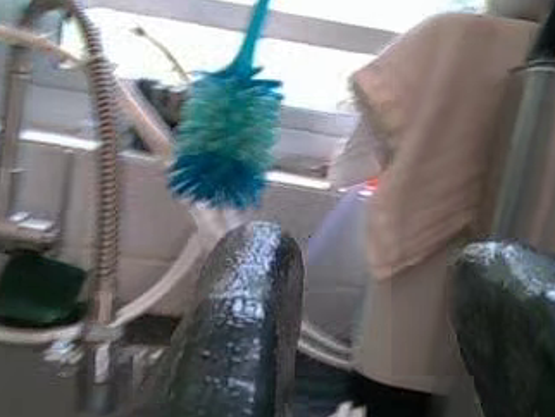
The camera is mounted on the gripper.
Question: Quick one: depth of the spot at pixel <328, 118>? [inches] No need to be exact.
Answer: 24 inches

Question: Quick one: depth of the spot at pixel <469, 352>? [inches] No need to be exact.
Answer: 4 inches

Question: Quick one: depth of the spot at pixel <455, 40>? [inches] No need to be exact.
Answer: 16 inches

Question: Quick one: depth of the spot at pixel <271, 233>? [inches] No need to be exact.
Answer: 4 inches

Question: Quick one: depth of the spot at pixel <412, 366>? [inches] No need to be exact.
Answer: 17 inches

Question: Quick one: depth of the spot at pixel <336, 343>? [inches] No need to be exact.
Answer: 20 inches

